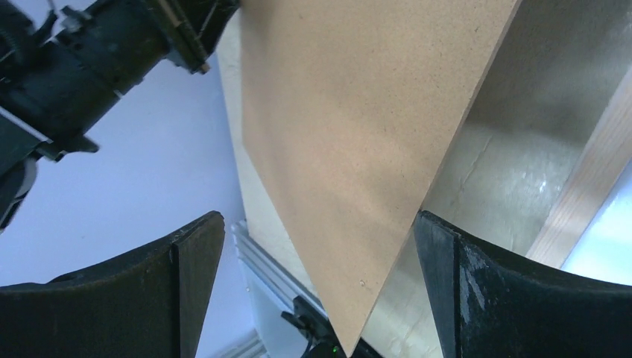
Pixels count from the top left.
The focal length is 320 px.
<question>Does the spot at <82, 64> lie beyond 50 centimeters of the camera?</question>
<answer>no</answer>
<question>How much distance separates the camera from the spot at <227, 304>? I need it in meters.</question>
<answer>0.655 meters</answer>
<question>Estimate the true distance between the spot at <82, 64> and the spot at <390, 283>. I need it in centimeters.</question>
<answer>30.0 centimeters</answer>
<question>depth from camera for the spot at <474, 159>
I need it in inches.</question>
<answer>7.6 inches</answer>
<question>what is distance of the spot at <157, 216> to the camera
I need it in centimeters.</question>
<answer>49.6 centimeters</answer>
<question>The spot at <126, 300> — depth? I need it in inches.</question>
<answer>3.0 inches</answer>
